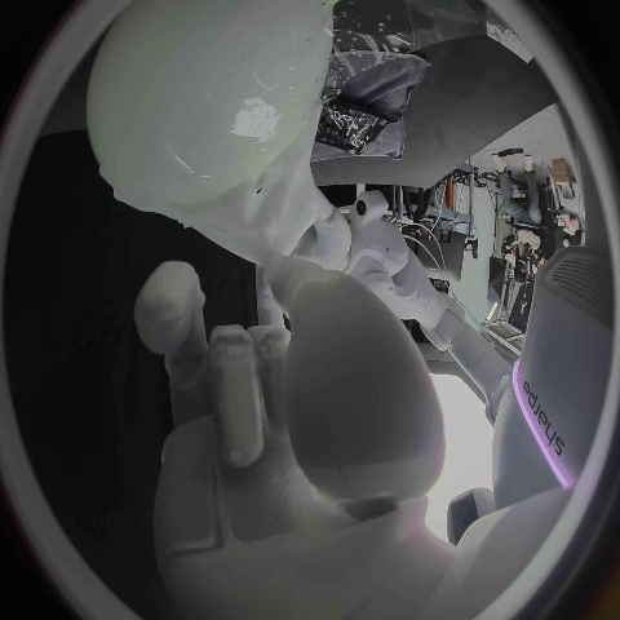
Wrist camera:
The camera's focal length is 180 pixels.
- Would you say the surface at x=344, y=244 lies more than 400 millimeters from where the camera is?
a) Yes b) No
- b
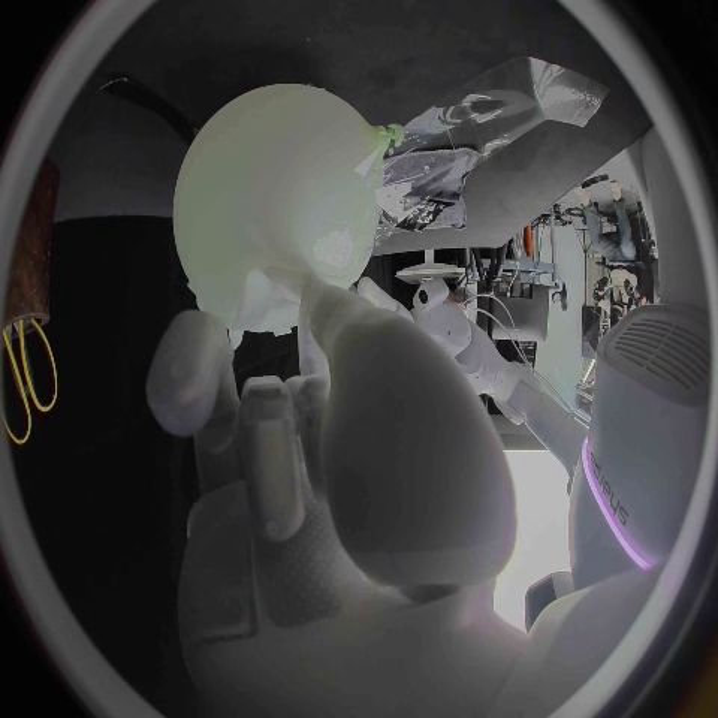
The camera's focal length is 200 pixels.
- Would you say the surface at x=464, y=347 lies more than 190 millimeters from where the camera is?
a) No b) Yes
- b
